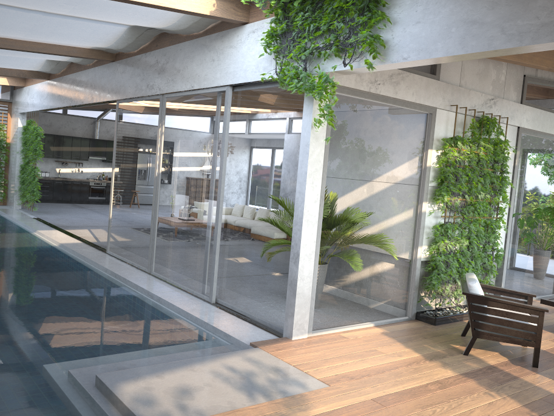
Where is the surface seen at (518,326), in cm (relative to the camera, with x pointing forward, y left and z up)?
(538, -240, -118)

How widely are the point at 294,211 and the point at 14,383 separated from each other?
9.61ft

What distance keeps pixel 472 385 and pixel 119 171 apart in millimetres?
6759

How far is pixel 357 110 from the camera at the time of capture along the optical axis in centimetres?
584

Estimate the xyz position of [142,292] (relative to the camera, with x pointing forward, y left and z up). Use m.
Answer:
(7.32, 1.83, -1.15)

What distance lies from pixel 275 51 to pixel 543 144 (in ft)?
16.4

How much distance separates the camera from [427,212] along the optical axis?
6.76 metres

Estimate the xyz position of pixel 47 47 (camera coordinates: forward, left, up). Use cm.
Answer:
(891, 382, 268)

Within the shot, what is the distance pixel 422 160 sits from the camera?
6615 millimetres

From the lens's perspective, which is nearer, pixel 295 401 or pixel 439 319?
pixel 295 401

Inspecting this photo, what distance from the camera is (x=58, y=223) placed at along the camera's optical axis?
13.0 metres

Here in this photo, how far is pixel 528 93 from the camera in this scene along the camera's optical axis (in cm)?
798

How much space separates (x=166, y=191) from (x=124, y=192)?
5.18 ft

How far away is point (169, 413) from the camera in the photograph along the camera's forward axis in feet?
12.1

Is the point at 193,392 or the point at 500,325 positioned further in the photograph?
the point at 500,325

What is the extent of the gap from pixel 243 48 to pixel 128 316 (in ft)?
11.2

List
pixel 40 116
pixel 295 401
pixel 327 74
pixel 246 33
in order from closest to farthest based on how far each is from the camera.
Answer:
pixel 295 401, pixel 327 74, pixel 246 33, pixel 40 116

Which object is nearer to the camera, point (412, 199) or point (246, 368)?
point (246, 368)

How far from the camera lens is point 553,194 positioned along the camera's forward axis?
8.78 meters

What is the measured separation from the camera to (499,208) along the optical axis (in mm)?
7507

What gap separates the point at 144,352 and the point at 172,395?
1167 mm

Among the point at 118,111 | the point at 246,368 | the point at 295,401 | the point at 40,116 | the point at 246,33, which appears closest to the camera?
the point at 295,401

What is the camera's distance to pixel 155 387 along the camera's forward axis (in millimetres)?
4114
